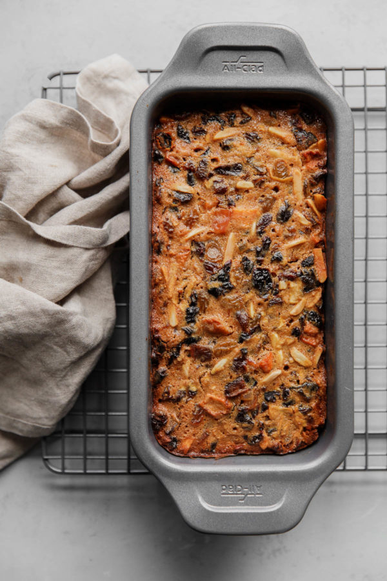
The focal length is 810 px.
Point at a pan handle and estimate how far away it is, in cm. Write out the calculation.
Location: (240, 57)
Opposite edges: (170, 61), (309, 55)
Span in pixels = sqrt((309 - 170)**2 + (61 - 55)**2) = 139 px
Real span ~ 8.4 cm
Depth = focal length * real span / span in pixels = 810 * 8.4 / 139 = 48.9 cm
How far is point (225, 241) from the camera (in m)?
0.51
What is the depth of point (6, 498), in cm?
57.2
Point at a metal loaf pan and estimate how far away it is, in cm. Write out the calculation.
Location: (311, 465)
Opposite edges: (246, 23), (249, 530)
Span in pixels = sqrt((249 - 246)**2 + (530 - 23)**2) = 507 px
Real span ~ 30.6 cm
Depth = focal length * real span / span in pixels = 810 * 30.6 / 507 = 48.9 cm
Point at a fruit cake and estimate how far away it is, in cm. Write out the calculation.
Location: (238, 279)
Opposite edges: (235, 452), (240, 106)
Span in pixels = sqrt((240 - 235)**2 + (452 - 106)**2) = 346 px
Real span ~ 21.9 cm
Depth = focal length * real span / span in pixels = 810 * 21.9 / 346 = 51.3 cm
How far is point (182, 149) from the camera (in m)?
0.51
